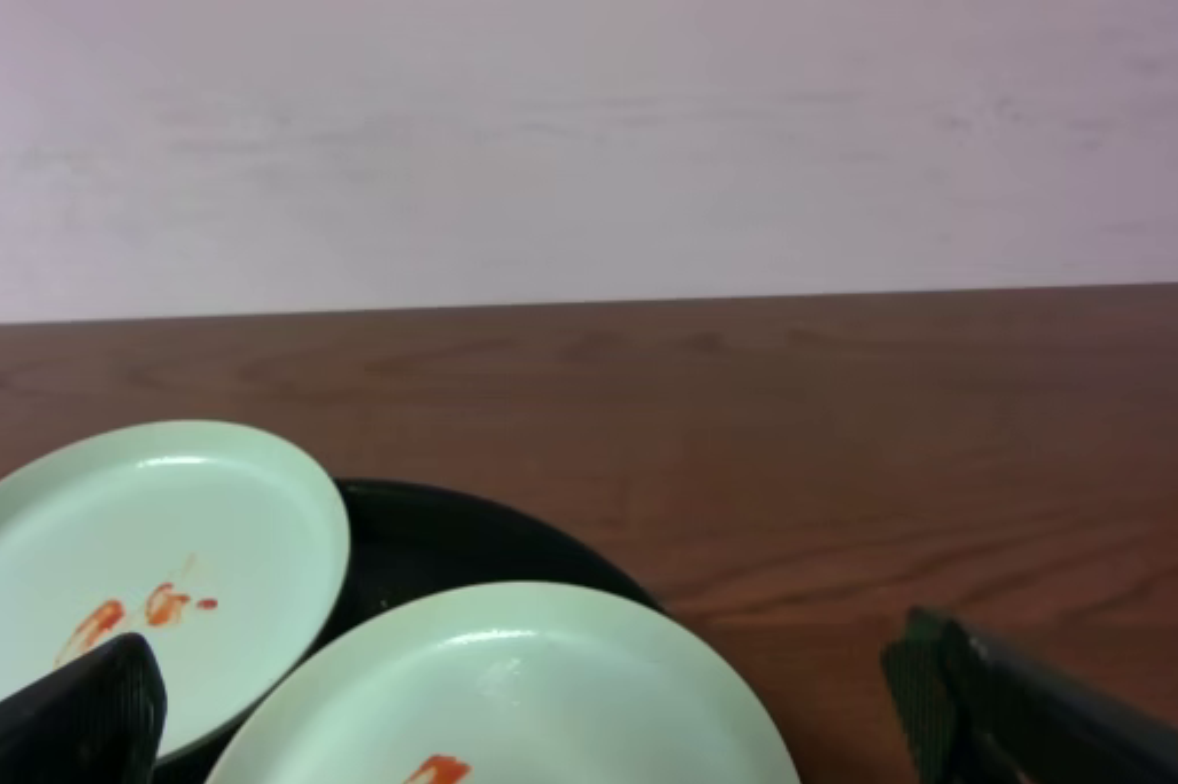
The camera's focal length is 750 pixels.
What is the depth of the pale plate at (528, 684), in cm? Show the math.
Real span ≈ 17.3 cm
Edges: (264, 703), (759, 703)
Span in the image = 759 - 264 = 495 px
Depth = focal length * real span / span in the image = 750 * 17.3 / 495 = 26.2 cm
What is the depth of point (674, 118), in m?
0.527
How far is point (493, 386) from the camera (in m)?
0.496
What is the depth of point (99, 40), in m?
0.525
